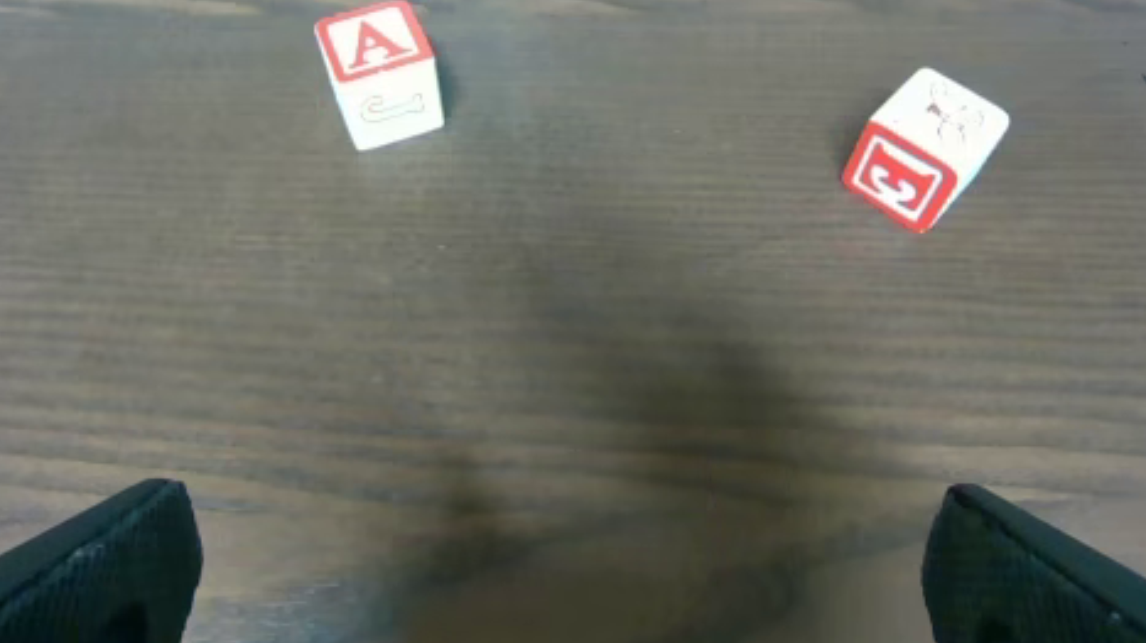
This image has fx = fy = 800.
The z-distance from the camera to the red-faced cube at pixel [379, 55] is 24 cm.
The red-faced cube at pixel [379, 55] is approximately 3 cm in width.
